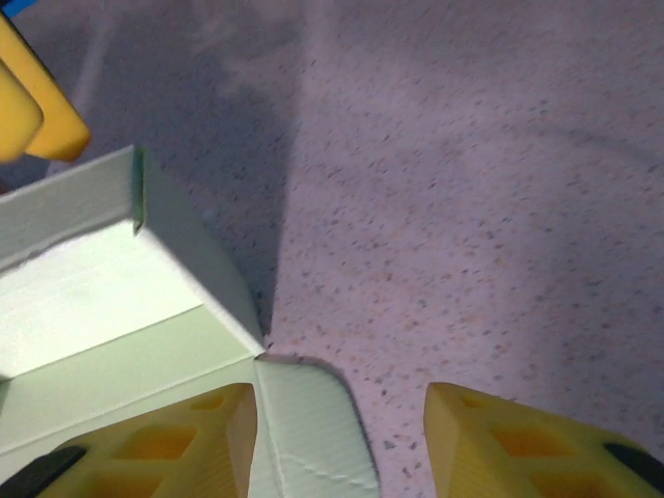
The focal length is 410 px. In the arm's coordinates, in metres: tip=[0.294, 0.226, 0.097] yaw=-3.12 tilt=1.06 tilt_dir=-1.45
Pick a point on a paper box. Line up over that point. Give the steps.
Paper box: pixel (128, 316)
Spot straight below the gripper: (377, 456)
Error right in the image ≈ -0.121 m
Error up in the image ≈ 0.066 m
Image right, in the arm's axes = (cos(yaw), sin(yaw)) = (cos(-3.12), sin(-3.12)) = (-1.000, -0.022)
Image up, in the arm's axes = (-sin(yaw), cos(yaw)) = (0.022, -1.000)
Move = error right * image right + error up * image up = -0.121 * (-1.000, -0.022) + 0.066 * (0.022, -1.000) = (0.122, -0.063) m
Goal = tip + move = (0.294, 0.226) + (0.122, -0.063) = (0.416, 0.163) m
Distance to move = sqrt(0.122^2 + (-0.063)^2) = 0.137 m
Already lined up (within 0.02 m)? 0.137 >= 0.02, so no
